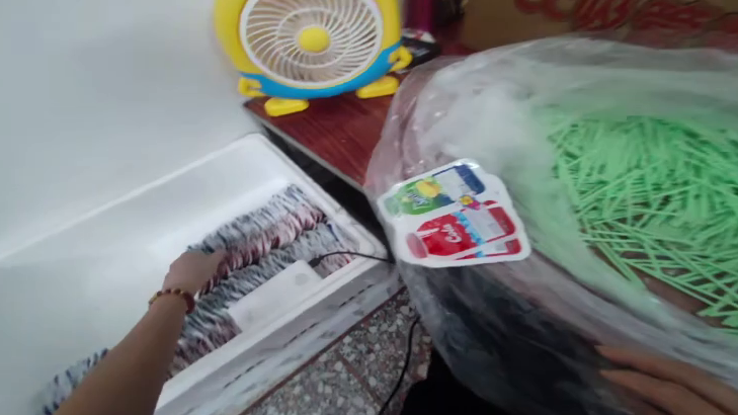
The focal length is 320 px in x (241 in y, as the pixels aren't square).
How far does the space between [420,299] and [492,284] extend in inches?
2.96

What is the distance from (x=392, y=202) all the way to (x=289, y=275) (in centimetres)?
26.8

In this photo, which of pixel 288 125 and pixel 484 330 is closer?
pixel 484 330

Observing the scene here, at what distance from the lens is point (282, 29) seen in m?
0.34

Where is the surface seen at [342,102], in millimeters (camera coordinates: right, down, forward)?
(-46, -242, 514)

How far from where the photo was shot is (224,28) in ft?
1.13

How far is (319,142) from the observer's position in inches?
18.63

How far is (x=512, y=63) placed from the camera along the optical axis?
0.33 meters

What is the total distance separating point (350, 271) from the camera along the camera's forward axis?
47.8 cm

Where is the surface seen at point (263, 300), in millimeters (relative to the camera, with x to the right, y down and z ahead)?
(-162, 182, 515)

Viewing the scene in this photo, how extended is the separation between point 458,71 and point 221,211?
58.5 cm

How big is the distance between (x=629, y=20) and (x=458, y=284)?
0.45 metres

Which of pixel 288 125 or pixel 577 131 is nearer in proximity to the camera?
pixel 577 131

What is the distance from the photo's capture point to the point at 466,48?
0.56 meters

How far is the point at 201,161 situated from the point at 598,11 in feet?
2.35

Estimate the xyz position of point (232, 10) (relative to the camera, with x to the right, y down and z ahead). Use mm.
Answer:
(-163, -312, 319)

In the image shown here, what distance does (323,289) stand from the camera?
1.552 feet

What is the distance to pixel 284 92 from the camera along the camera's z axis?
0.46m

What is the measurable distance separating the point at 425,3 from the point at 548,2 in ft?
0.68

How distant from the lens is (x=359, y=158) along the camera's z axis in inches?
17.87
